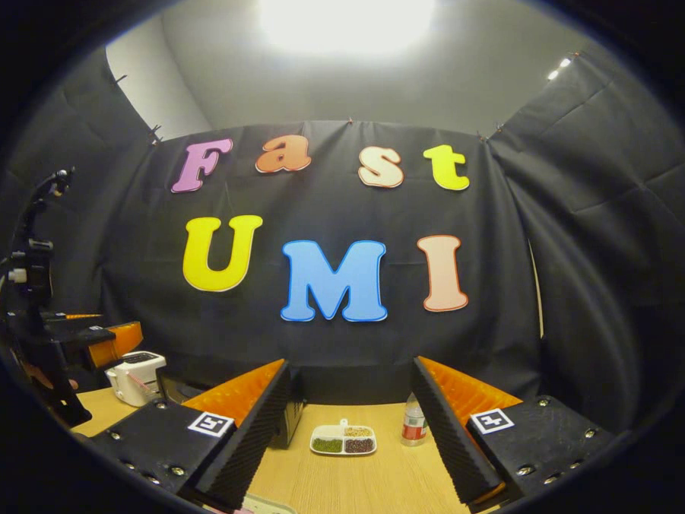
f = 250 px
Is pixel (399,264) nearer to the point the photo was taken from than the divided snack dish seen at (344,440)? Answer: no
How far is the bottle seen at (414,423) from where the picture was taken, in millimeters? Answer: It's 400 mm away.
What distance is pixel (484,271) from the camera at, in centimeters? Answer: It's roughly 79.5 cm from the lens.
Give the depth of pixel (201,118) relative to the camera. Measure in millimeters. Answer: I'd say 2087 mm.
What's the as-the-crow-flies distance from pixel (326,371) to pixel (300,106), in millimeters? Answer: Somewhere around 2720 mm.
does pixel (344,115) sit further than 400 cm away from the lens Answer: no
